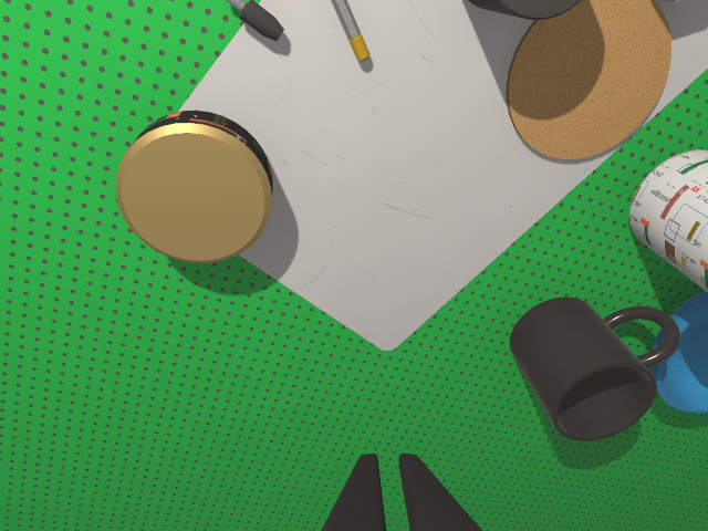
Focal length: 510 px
Please compute the straight-line distance between the mug @ <581, 350> and the can @ <195, 187>.
A. 385 mm
B. 271 mm
C. 191 mm
D. 135 mm
=> B.
distance the plug @ <258, 19> and the coaster @ <589, 75>
A. 657 mm
B. 1199 mm
C. 197 mm
D. 360 mm
=> C.
In this picture, how far from the camera is the coaster @ <589, 75>?
A. 650 mm
B. 214 mm
C. 310 mm
D. 449 mm
=> C.
What's the z-distance of the mug @ <581, 350> from the camera?
A. 182 mm
B. 351 mm
=> B.
Looking at this photo, would you say the plug @ <258, 19> is nearer to the camera than the spot at <562, 474>?
A. Yes
B. No
=> A.
the camera and the spot at <415, 204> less than 100 mm apart?
A. No
B. Yes
=> A.
